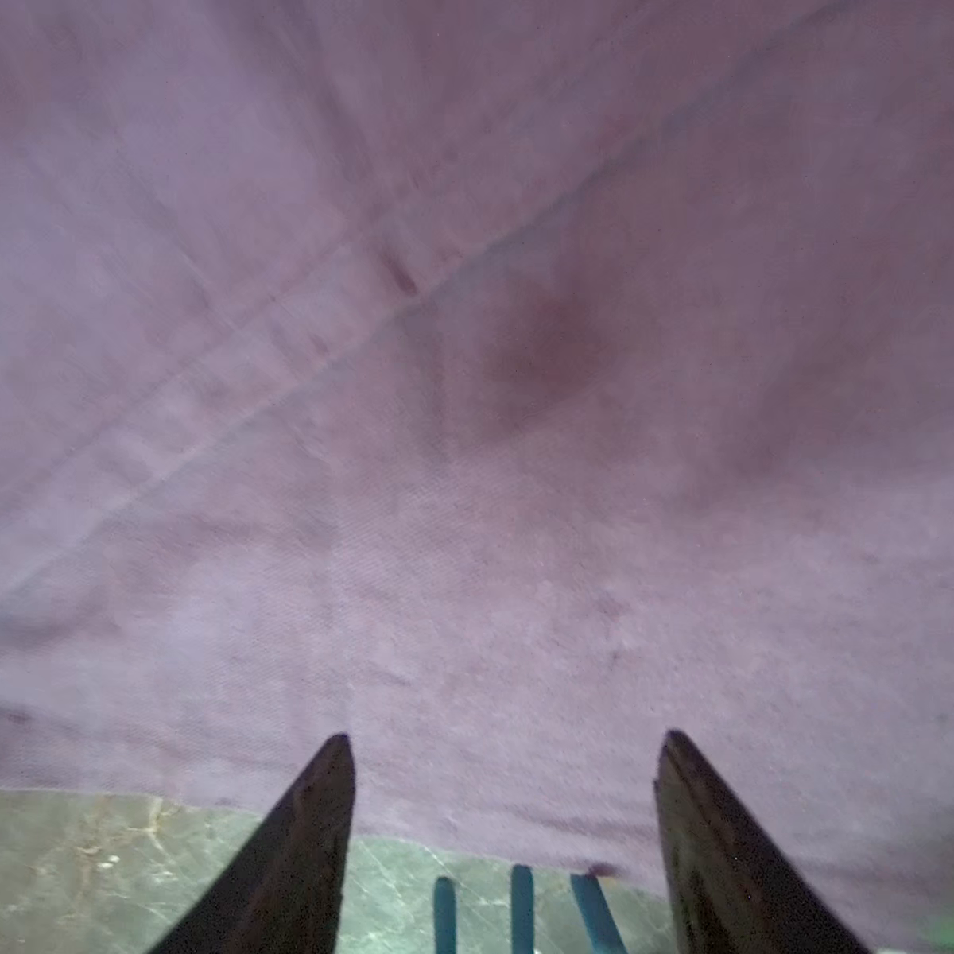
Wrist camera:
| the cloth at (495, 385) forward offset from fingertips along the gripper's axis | 6.8 cm |
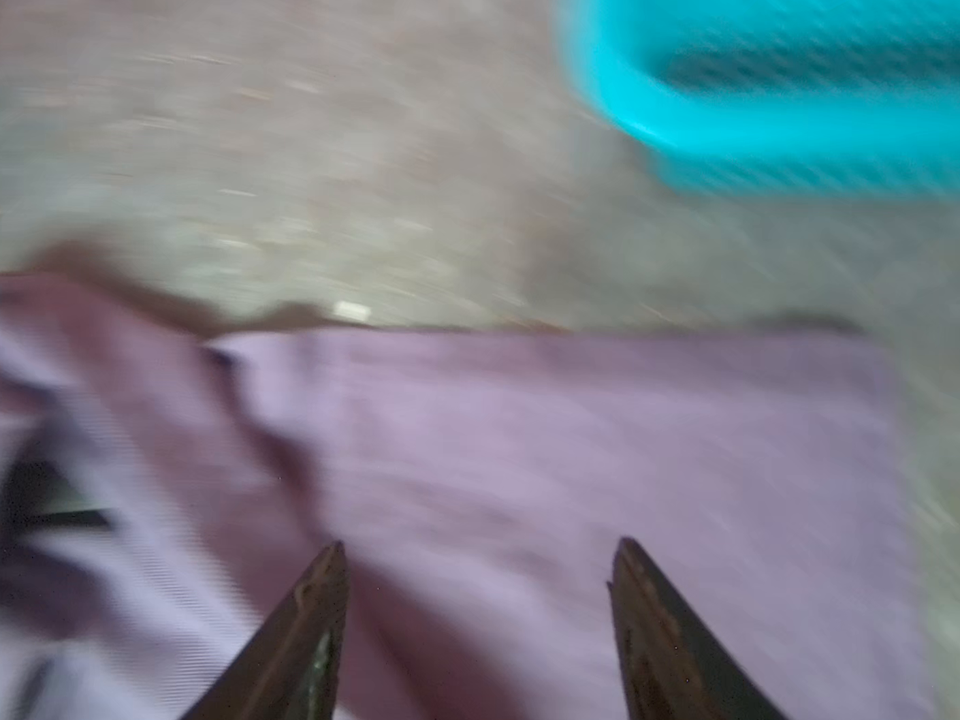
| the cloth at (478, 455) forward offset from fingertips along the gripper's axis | 9.6 cm |
